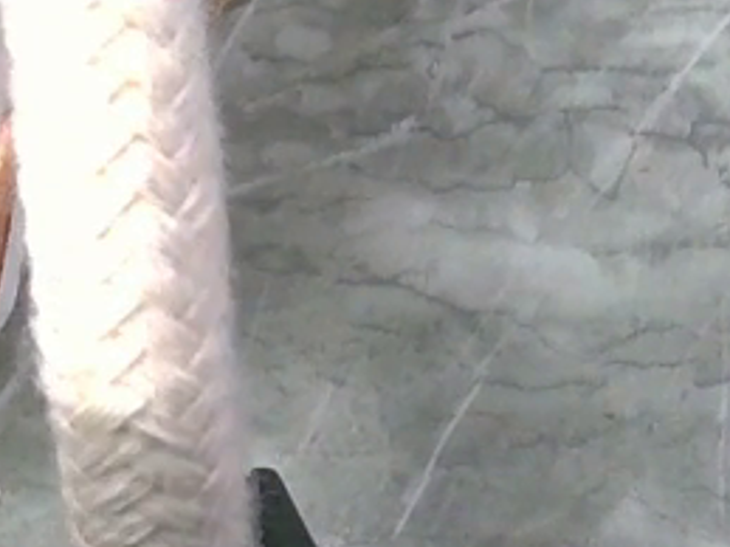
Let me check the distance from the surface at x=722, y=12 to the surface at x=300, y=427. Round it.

0.11 meters

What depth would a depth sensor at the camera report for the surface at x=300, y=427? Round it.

0.20 meters

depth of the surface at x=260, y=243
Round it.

0.21 meters

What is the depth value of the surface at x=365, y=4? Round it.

0.21 meters

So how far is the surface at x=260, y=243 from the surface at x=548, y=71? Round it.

0.06 meters

